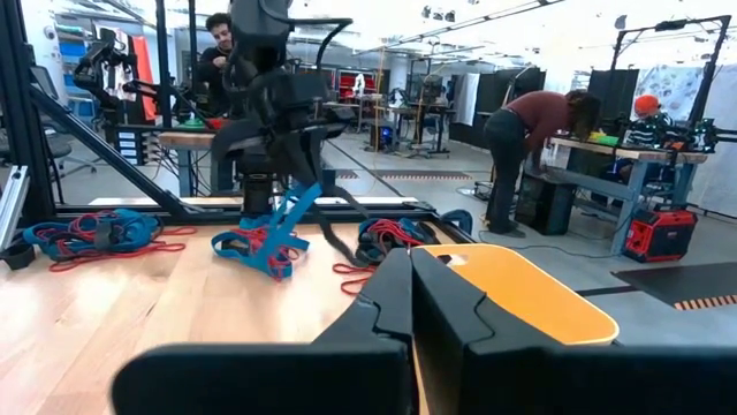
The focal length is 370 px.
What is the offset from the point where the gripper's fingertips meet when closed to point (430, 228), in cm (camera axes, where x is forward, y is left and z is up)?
(61.2, -11.0, -2.5)

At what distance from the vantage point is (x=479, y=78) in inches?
204.50

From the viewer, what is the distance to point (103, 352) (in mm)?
359

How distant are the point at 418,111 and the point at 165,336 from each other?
5.259 meters

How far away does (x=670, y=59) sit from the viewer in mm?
3799

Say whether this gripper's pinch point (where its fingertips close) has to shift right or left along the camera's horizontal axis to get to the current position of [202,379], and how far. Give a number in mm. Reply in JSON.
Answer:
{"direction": "left", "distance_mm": 26}

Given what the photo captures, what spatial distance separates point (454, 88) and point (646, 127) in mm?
2884

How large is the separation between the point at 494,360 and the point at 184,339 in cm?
41.2

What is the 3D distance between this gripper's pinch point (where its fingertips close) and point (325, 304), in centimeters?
38.0

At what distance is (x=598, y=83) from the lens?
11.970 feet

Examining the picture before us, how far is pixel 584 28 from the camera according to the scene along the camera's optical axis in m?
4.546

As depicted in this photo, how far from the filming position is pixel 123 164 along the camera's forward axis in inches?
25.84

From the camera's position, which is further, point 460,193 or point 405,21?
point 405,21

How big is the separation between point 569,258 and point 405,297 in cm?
321.1

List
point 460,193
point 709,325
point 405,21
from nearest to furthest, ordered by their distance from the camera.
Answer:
1. point 709,325
2. point 460,193
3. point 405,21

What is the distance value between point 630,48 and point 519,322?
5.273 m

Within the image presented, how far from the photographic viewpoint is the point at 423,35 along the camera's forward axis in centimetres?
507.0

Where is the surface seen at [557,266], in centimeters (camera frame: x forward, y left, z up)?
(270.5, -138.3, -44.1)

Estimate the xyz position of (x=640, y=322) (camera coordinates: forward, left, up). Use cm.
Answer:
(206.5, -152.2, -64.6)

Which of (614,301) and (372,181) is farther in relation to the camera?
(372,181)

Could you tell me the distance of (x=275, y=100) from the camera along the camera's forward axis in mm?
428

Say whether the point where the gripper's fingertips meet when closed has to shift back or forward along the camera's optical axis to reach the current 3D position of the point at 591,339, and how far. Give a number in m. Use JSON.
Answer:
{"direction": "forward", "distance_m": 0.237}

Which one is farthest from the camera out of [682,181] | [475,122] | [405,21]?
[475,122]

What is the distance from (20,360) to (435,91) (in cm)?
543.8

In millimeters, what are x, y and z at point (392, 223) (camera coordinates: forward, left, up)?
(660, -44, -30)

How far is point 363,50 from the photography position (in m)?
5.047
